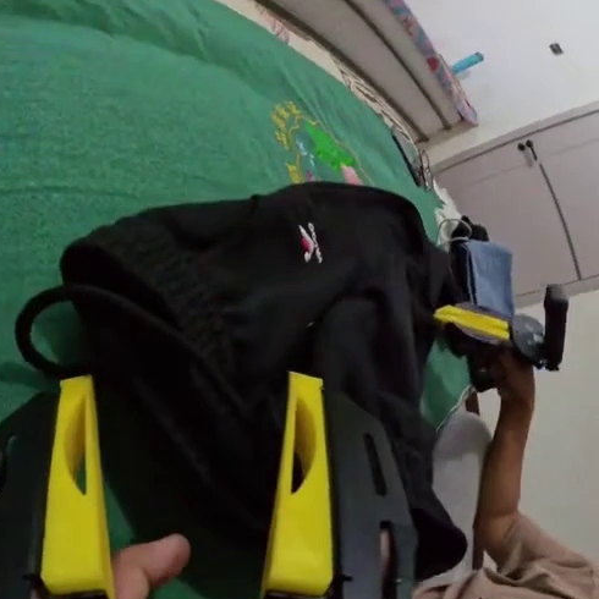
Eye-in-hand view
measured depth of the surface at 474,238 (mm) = 1131
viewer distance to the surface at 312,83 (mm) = 682
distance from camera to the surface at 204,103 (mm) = 380
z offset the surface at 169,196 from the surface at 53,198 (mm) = 83
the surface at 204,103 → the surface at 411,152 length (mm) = 1031
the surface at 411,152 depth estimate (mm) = 1221
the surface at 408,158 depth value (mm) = 1133
